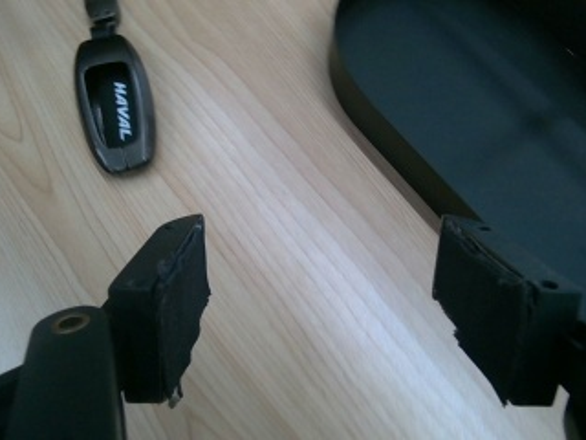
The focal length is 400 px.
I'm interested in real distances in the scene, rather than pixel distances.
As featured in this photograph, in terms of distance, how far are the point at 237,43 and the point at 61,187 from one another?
140 millimetres

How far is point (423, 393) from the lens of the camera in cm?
19.6

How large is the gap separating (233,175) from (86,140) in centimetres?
8.3

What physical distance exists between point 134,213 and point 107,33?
119mm

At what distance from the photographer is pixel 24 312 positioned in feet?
0.651

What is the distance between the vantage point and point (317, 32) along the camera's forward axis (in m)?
0.264

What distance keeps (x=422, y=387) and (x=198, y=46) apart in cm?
23.8

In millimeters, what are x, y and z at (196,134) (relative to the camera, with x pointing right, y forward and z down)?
(-57, 235, -50)

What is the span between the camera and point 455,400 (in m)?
0.196

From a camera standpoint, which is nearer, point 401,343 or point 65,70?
point 401,343

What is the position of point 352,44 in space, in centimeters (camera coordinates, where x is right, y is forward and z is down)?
(3.9, 26.0, -11.4)

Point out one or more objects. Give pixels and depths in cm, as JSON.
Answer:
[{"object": "key fob", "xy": [116, 109], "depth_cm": 21.9}, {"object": "tray", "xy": [520, 138], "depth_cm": 24.4}]

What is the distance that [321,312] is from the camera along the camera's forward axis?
8.11 inches

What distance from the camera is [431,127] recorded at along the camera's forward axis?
0.243 metres

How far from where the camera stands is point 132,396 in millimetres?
70

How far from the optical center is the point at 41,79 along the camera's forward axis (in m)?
0.242

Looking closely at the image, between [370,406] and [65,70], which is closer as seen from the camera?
[370,406]

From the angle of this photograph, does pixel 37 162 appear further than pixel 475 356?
Yes
